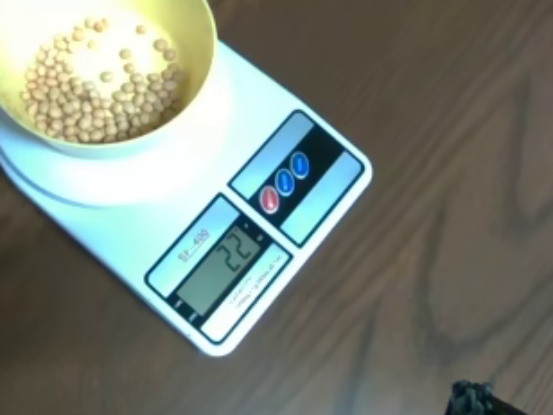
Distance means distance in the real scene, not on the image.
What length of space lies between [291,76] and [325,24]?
0.050 meters

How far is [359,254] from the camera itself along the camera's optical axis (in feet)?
1.185

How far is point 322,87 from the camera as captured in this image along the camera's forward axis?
397mm

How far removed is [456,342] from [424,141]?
4.99 inches

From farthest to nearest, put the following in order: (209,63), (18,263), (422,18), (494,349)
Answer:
(422,18)
(494,349)
(18,263)
(209,63)

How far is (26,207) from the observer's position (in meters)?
0.330

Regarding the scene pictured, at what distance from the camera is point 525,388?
353mm

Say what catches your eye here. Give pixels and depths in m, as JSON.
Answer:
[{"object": "scale", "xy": [261, 238], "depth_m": 0.334}, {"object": "bowl", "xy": [99, 49], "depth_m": 0.320}]

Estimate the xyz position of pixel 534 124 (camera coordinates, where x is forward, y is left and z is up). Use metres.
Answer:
(0.416, -0.163, 0.053)

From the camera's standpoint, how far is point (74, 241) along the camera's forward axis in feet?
1.079

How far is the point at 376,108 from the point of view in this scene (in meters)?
0.399

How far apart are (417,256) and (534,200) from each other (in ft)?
0.285

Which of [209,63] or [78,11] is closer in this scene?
[209,63]

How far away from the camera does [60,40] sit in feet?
1.047

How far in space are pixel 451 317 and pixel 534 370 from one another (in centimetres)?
5.3

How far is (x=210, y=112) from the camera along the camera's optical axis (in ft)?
1.107

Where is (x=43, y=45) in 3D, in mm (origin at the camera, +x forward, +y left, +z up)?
(316, 132, 93)
